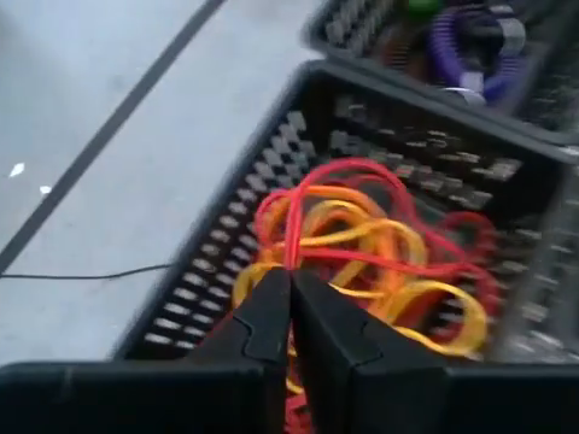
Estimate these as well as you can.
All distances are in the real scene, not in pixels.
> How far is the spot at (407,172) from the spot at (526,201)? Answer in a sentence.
The Euclidean distance from the spot at (407,172) to the spot at (526,201) measures 2.0 inches.
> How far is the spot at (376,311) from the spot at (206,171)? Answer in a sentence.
The Euclidean distance from the spot at (376,311) to the spot at (206,171) measures 46.8 inches.
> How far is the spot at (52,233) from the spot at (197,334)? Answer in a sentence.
The Euclidean distance from the spot at (52,233) to the spot at (197,334) measures 53.6 inches.
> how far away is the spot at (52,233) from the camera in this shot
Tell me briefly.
The spot at (52,233) sits 50.7 inches from the camera.
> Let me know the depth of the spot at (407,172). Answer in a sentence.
Relative to the camera, the spot at (407,172) sits at a depth of 7.6 inches.
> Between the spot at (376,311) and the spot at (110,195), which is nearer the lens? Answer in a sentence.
In the comparison between the spot at (110,195) and the spot at (376,311), the closer to the camera is the spot at (376,311).
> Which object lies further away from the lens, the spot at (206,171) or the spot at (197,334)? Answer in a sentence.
Of the spot at (206,171) and the spot at (197,334), the camera is farther from the spot at (206,171).
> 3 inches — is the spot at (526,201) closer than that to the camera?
No.
